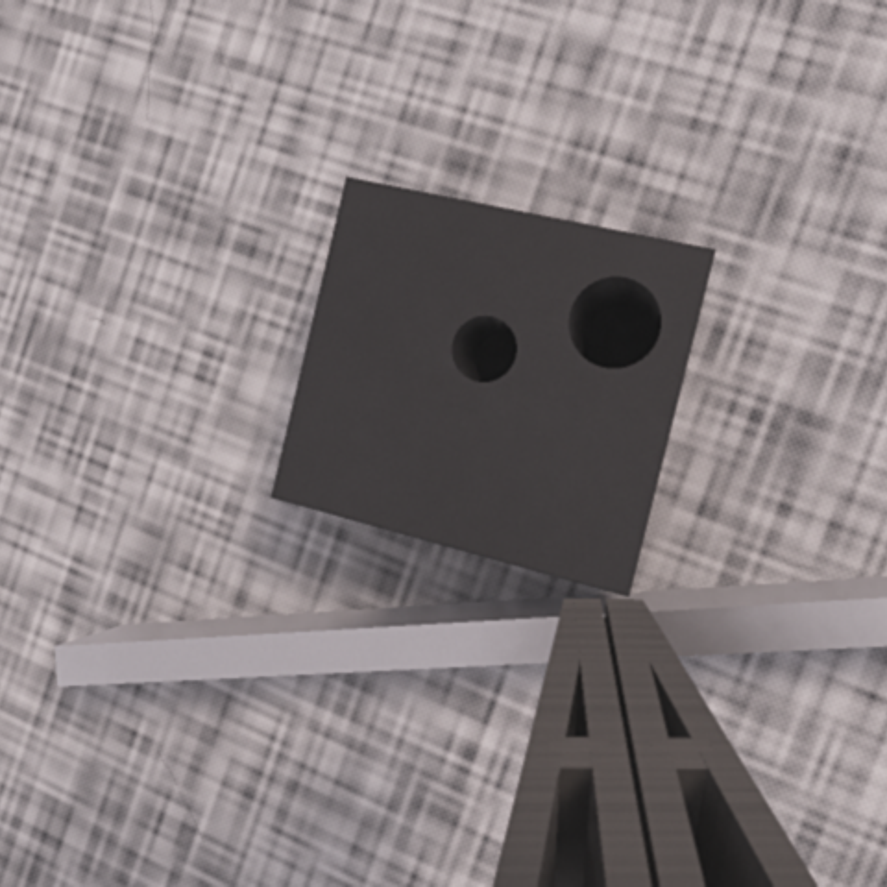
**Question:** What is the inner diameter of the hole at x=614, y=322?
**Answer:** 16 millimeters

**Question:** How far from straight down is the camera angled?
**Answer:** 15°

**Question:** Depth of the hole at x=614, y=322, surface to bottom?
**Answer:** 26 millimeters

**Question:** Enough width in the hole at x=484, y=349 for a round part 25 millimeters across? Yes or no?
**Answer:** no

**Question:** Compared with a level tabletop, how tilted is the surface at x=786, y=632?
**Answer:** 0°

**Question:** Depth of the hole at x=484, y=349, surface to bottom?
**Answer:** 19 millimeters

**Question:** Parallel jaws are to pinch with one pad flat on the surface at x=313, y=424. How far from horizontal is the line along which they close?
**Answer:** 90°

